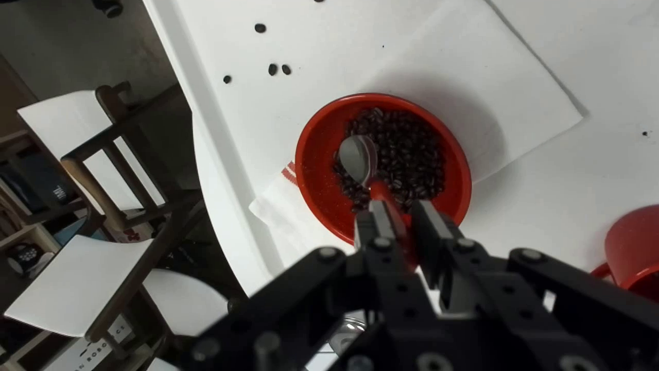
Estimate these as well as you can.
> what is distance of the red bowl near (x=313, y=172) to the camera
383 millimetres
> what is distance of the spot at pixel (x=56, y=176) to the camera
1503 millimetres
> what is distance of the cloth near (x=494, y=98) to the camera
316 millimetres
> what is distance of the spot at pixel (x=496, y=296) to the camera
95 millimetres
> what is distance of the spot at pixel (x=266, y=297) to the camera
101 millimetres
